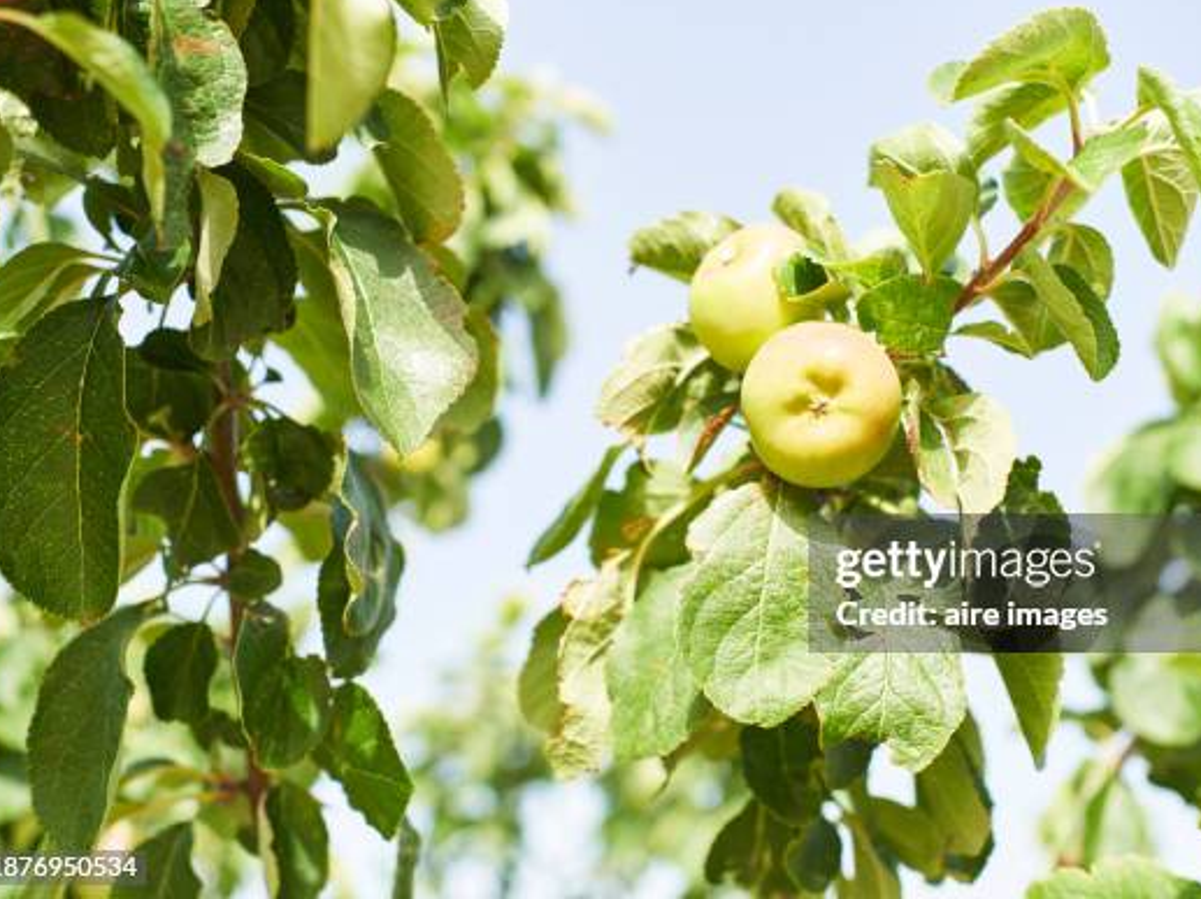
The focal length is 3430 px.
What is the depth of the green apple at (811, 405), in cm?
98.5
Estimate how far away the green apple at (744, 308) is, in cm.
102.6
